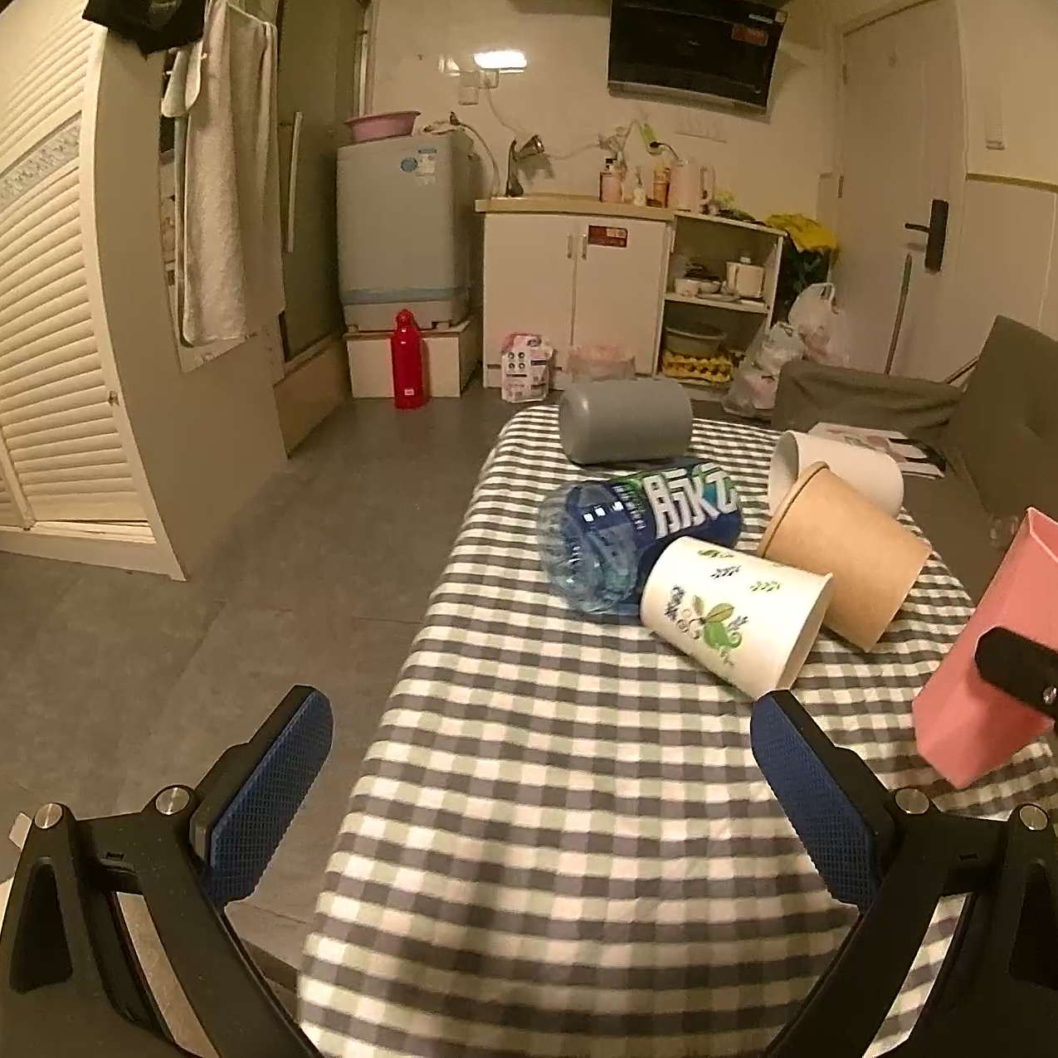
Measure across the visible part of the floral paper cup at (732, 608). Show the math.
Actual size ≈ 5.9 cm
Opposite edges: (714, 675), (747, 554)
Size in pixels = √((747 − 714)² + (675 − 554)²) = 125 px
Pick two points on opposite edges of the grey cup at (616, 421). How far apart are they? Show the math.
Actual size ≈ 11.3 cm
Opposite edges: (559, 424), (692, 418)
Size in pixels = √((692 − 559)² + (424 − 418)²) = 133 px
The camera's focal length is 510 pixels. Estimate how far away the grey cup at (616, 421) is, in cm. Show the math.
Depth = focal length × actual size / size in pixels = 510 × 11.3 / 133 = 43.3 cm
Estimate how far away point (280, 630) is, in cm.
93.1
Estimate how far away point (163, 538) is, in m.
0.958
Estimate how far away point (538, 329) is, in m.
1.919
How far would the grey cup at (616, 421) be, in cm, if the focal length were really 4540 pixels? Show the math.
Depth = focal length × actual size / size in pixels = 4540 × 11.3 / 133 = 385.7 cm
